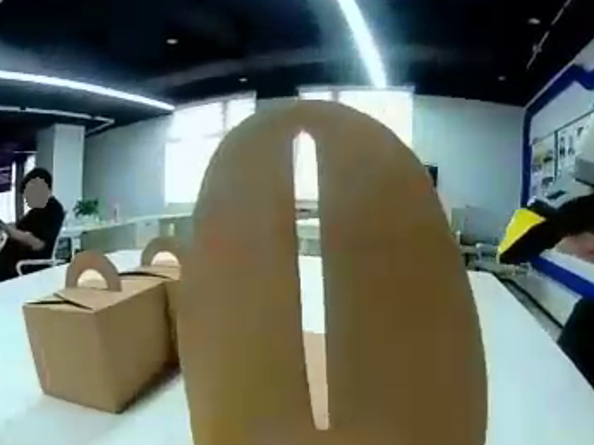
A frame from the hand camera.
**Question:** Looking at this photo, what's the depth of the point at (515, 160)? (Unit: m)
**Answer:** It's roughly 3.955 m from the lens.

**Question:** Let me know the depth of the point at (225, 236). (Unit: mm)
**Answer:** The depth is 83 mm.

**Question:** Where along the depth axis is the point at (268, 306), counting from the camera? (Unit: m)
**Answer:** The depth is 0.081 m.

